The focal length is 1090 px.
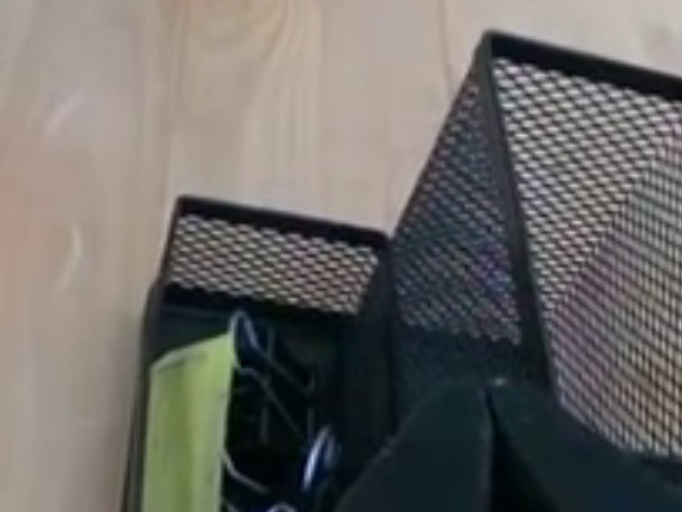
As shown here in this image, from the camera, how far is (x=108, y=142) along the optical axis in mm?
309

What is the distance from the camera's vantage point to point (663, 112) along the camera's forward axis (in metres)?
0.23

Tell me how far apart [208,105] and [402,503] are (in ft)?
0.88

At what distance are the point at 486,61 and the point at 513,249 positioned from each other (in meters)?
0.05

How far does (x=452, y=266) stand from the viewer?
0.695ft

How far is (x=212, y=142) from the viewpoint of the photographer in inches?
12.66

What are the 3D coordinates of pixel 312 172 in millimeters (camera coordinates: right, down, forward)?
(-8, -25, 326)

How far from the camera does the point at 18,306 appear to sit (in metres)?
0.26

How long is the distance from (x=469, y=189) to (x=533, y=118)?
0.03 m

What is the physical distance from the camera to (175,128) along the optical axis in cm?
32.0

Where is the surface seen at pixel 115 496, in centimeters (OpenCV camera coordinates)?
(-4.9, 5.2, 23.6)

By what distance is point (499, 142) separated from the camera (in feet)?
0.65

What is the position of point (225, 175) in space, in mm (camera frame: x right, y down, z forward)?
(-33, -23, 314)

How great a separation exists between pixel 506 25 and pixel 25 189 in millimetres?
210

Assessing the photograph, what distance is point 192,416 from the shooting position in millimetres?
215

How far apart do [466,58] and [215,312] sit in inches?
6.46

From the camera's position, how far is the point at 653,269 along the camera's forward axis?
0.23 meters
